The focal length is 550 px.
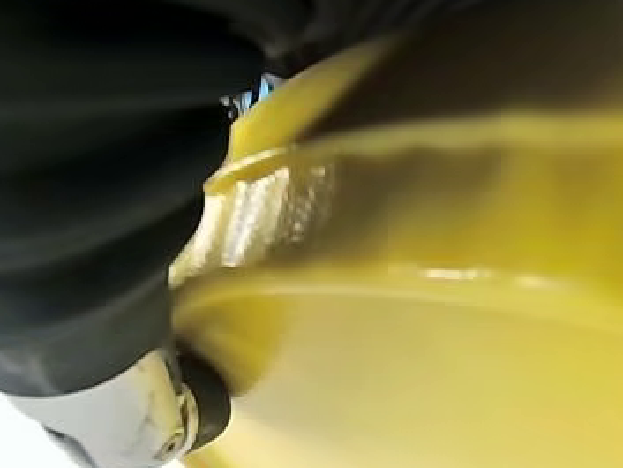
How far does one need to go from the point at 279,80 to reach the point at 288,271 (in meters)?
0.033

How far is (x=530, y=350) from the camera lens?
0.069 metres

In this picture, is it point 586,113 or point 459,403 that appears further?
point 459,403

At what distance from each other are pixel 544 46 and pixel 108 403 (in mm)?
76

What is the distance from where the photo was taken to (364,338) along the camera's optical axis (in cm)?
8.4

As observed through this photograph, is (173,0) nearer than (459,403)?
Yes

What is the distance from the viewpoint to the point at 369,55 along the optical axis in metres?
0.080

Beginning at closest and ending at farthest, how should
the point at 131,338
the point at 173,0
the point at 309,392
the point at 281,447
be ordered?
the point at 173,0 < the point at 131,338 < the point at 309,392 < the point at 281,447

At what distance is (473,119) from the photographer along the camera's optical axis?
0.208 ft

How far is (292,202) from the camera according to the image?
3.16 inches

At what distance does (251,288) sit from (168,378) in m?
0.024

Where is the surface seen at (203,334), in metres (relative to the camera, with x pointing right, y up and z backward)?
(-0.021, -0.020, -0.107)

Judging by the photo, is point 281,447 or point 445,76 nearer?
point 445,76

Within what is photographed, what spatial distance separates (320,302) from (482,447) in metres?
0.039

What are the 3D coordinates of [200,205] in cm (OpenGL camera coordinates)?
(-1.4, 0.3, -7.4)

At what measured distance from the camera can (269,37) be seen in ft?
0.218

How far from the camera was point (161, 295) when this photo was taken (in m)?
0.077

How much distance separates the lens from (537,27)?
6.6cm

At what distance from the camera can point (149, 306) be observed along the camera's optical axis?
75mm

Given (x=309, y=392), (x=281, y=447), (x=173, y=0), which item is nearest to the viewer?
(x=173, y=0)

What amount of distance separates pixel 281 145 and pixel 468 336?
0.039 meters

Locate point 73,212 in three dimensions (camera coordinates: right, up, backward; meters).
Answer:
(-0.022, 0.002, -0.055)

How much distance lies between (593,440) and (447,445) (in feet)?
0.090
